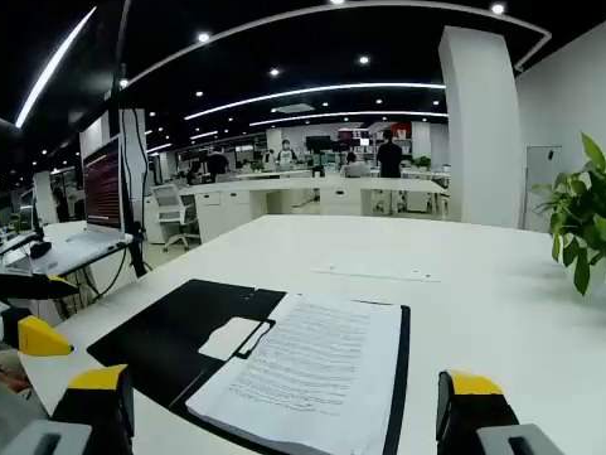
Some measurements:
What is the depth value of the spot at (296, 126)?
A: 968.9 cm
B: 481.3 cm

B

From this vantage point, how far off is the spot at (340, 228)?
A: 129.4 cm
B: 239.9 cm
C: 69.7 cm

C

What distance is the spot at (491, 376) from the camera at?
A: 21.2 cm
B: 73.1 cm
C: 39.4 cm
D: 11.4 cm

A

